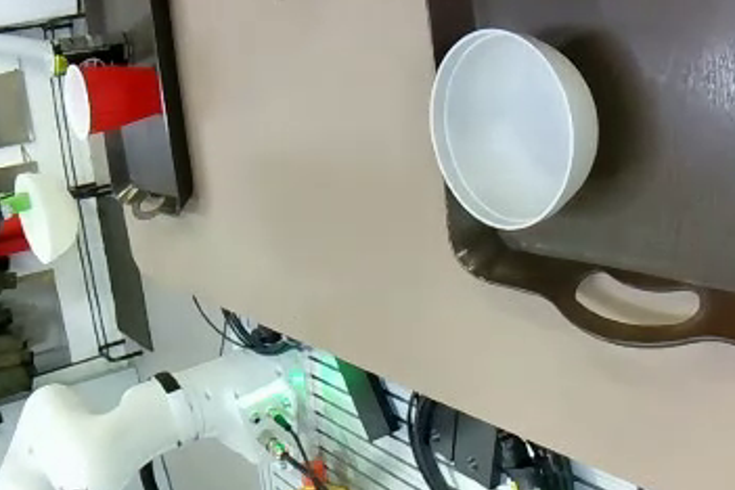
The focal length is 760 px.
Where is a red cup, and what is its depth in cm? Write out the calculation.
Location: (109, 99)
Edges: (65, 101), (162, 101)
Apparent size = 162 - 65 = 97 px
Real size ≈ 12.7 cm
Depth = focal length * real size / apparent size = 760 * 12.7 / 97 = 99.5 cm
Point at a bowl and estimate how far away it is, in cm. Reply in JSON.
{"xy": [509, 109], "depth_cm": 45.1}
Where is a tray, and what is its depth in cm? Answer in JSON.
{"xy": [710, 28], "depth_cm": 32.2}
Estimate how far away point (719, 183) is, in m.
0.346
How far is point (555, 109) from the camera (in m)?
0.428
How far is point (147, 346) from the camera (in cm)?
429.1
